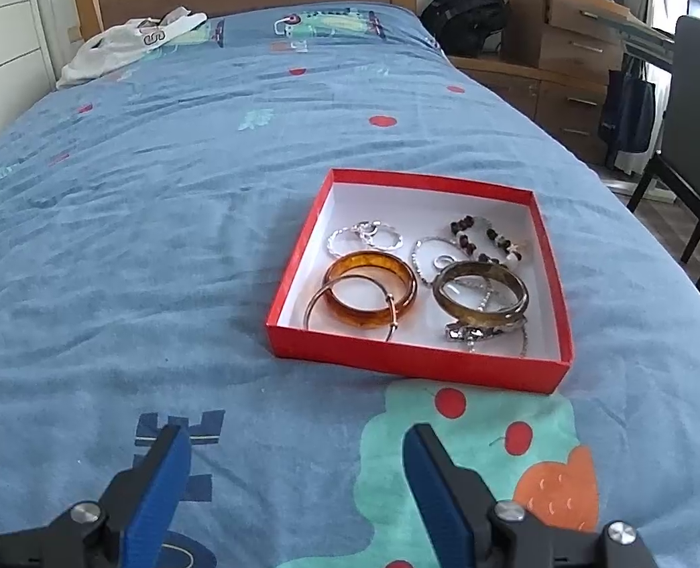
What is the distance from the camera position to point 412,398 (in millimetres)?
255

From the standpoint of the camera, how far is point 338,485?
0.215m

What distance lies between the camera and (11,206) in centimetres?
45.9

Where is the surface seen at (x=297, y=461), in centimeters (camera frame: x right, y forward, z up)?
(-2.9, 22.4, -10.4)

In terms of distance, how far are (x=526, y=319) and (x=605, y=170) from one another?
189.2 centimetres

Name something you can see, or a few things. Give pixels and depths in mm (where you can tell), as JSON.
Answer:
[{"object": "beaded bracelet", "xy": [487, 238]}, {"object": "amber bangle", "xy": [369, 289]}, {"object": "red tray", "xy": [409, 356], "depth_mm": 256}, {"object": "darker bangle", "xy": [482, 290]}]

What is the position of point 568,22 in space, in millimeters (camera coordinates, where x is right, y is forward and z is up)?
(932, 1263, 1084)

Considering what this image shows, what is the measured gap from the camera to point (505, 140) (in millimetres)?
564

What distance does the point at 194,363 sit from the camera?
0.271 m

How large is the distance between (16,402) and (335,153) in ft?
1.469

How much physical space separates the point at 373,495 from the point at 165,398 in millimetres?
151

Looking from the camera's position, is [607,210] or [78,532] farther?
[607,210]

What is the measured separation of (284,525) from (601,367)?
245mm

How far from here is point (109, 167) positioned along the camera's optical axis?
1.678ft

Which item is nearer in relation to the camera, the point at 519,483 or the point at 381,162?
the point at 519,483

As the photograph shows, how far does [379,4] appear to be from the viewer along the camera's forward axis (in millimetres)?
1378

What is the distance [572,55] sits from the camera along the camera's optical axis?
1397 mm
